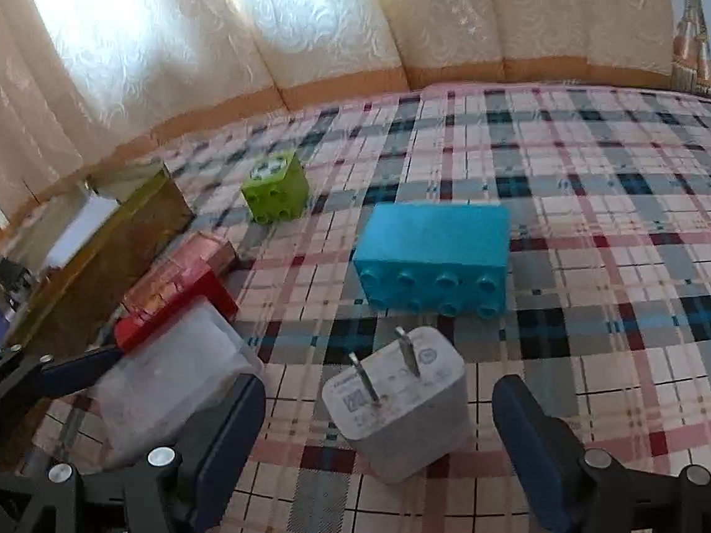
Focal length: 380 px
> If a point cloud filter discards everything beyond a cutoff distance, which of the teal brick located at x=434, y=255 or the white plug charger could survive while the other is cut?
the white plug charger
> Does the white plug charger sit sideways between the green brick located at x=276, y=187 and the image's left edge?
no
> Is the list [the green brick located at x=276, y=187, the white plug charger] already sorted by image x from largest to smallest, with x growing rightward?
no
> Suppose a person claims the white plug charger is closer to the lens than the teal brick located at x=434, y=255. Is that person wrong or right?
right
